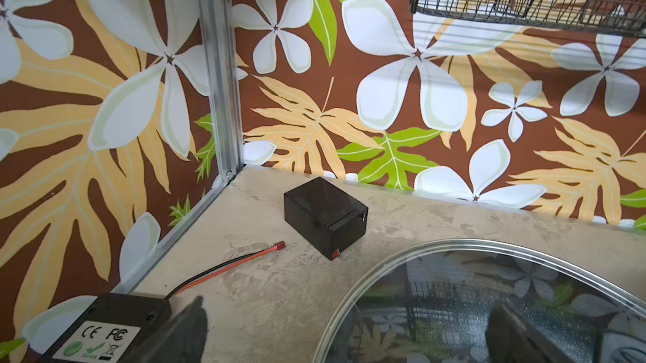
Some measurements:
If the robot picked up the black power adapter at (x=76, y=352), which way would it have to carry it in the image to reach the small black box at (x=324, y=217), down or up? up
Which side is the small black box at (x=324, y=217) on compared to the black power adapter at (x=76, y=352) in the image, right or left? right
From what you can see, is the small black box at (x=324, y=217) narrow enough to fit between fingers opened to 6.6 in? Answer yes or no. Yes
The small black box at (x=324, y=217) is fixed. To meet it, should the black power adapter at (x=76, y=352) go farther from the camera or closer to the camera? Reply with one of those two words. farther
